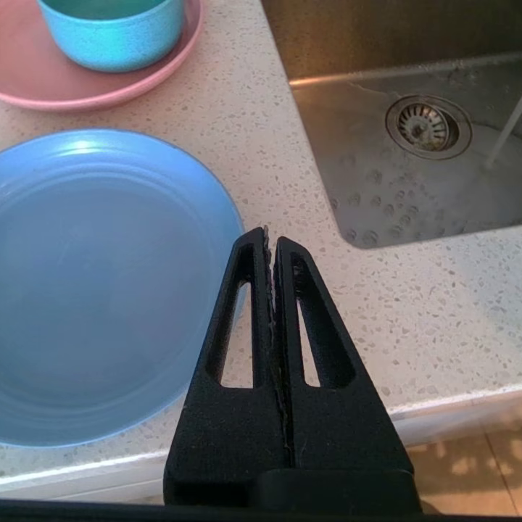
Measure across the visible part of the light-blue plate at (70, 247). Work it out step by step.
True size ≈ 20.4 cm
Edges: (1, 443), (112, 129)
Size in pixels = √((112 − 1)² + (443 − 129)²) = 333 px
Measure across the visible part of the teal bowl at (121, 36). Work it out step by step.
True size ≈ 9.6 cm
Edges: (52, 36), (179, 36)
Size in pixels = 179 − 52 = 127 px
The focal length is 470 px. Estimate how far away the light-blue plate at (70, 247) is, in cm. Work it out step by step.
Depth = focal length × true size ÷ size in pixels = 470 × 20.4 ÷ 333 = 28.8 cm
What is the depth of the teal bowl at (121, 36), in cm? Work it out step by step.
Depth = focal length × true size ÷ size in pixels = 470 × 9.6 ÷ 127 = 35.5 cm
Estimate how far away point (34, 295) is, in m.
0.291
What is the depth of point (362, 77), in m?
0.685
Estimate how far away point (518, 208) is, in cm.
59.9
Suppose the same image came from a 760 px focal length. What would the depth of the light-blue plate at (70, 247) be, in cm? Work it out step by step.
Depth = focal length × true size ÷ size in pixels = 760 × 20.4 ÷ 333 = 46.6 cm
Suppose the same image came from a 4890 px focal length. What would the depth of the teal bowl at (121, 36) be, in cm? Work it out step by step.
Depth = focal length × true size ÷ size in pixels = 4890 × 9.6 ÷ 127 = 369.6 cm
